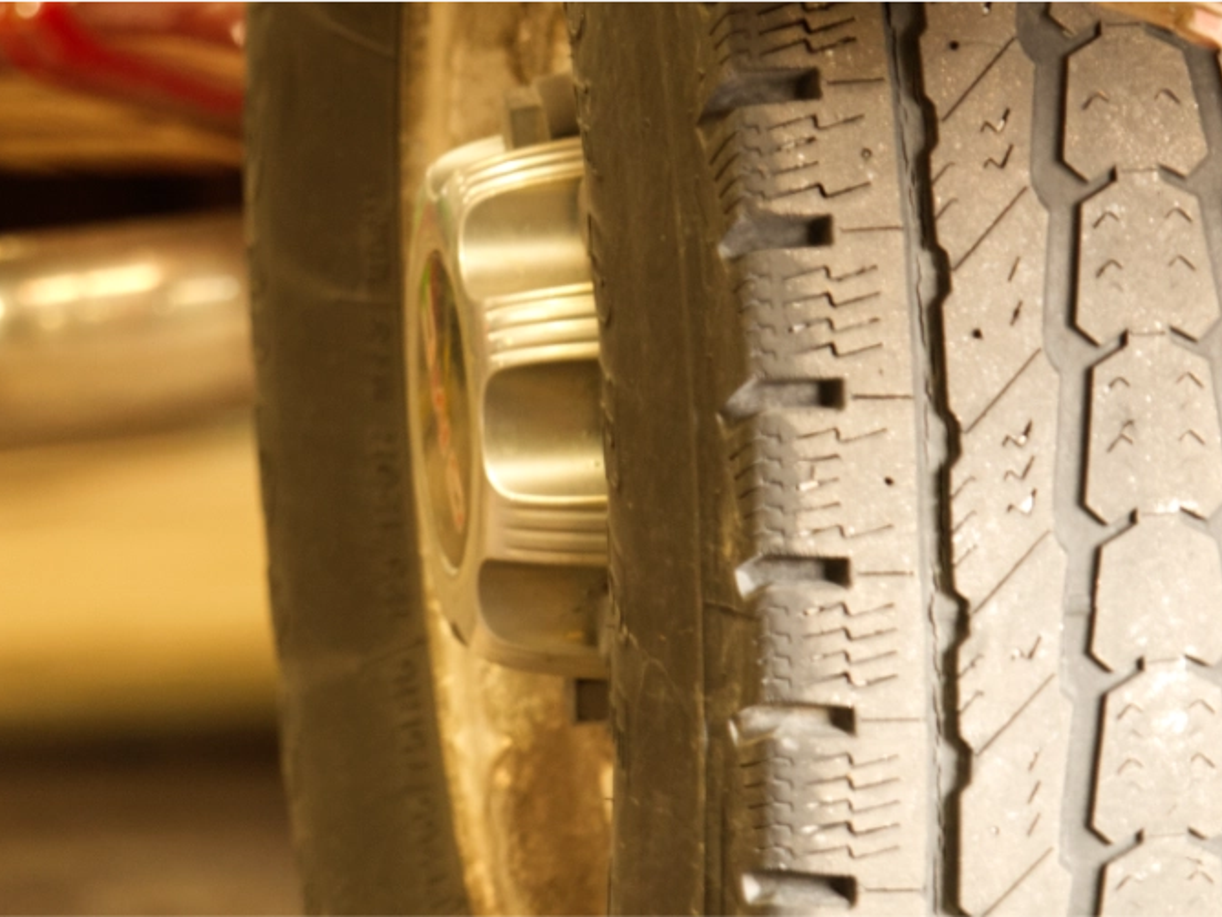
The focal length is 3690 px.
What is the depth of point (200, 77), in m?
1.613
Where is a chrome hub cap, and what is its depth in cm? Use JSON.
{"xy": [511, 407], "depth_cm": 117.7}
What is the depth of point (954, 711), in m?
1.039
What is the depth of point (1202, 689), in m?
1.049
